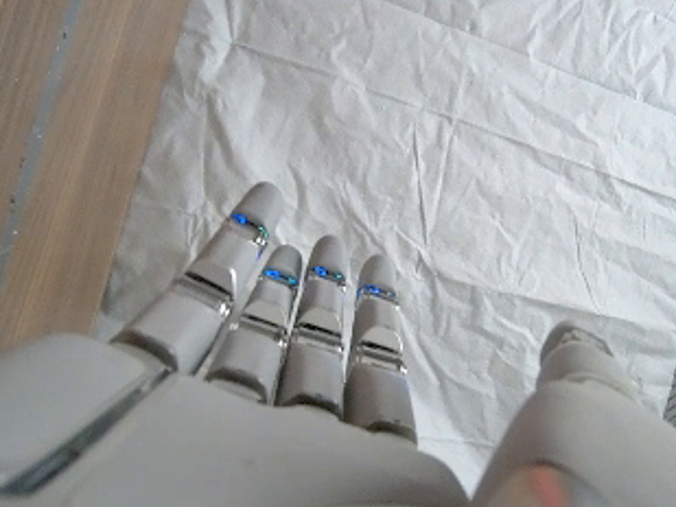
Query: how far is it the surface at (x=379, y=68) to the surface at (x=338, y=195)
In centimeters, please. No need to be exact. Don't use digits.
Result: seventeen centimetres
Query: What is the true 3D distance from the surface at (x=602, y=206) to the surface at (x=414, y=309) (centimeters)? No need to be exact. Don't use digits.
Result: thirty-three centimetres
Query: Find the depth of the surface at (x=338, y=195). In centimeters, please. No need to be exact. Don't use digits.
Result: sixty-four centimetres
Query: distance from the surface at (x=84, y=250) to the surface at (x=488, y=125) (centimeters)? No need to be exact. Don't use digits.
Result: fifty-one centimetres
